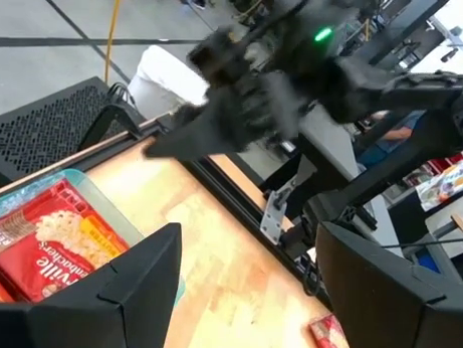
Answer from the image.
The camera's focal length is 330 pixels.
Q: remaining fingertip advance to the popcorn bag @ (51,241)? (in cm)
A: 17.2
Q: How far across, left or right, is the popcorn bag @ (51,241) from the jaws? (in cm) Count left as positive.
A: 17.1
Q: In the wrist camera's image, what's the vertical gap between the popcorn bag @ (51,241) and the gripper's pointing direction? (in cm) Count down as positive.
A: 10.0
